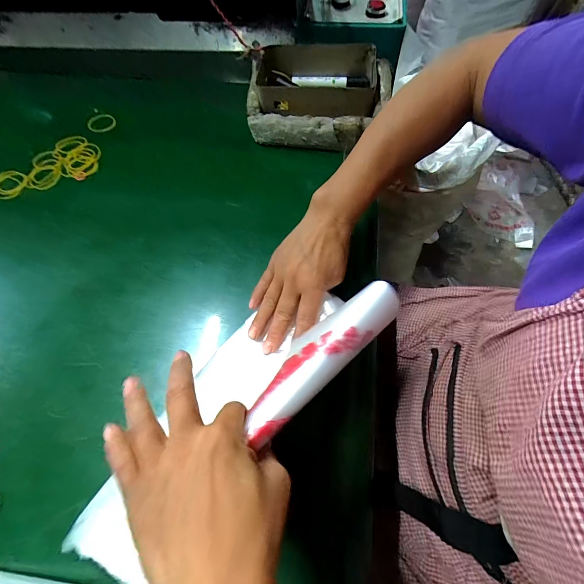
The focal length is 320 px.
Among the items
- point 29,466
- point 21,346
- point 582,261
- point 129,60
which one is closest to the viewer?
point 582,261

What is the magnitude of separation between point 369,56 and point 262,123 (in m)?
0.192

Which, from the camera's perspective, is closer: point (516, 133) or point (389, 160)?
point (516, 133)

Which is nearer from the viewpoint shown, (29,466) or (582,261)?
(582,261)

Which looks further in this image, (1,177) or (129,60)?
(129,60)

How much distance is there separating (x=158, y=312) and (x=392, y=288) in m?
0.271

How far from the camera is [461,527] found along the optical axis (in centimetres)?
30.8

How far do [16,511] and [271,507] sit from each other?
0.958 ft

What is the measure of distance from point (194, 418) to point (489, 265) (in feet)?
3.757

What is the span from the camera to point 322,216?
32.9cm

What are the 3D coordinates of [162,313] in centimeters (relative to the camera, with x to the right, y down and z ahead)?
(-15.1, 2.3, 39.2)

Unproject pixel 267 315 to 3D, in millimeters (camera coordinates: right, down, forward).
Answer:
(-25, 23, 352)

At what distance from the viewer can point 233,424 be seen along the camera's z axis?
0.215m

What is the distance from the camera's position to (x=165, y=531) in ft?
0.593

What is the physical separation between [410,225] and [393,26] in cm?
42.0

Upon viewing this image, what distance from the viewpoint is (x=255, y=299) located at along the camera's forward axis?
36.1 cm

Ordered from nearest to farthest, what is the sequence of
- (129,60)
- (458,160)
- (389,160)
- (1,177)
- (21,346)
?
(389,160) → (21,346) → (1,177) → (129,60) → (458,160)

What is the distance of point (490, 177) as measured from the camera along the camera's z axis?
1174 mm

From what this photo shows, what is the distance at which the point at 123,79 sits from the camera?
56.9cm

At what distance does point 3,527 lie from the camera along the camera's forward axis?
0.324 metres

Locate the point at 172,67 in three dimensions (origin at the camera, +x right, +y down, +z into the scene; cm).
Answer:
(-20.4, -38.8, 53.9)

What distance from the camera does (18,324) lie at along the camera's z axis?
0.401 metres

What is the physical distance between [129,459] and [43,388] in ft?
0.745
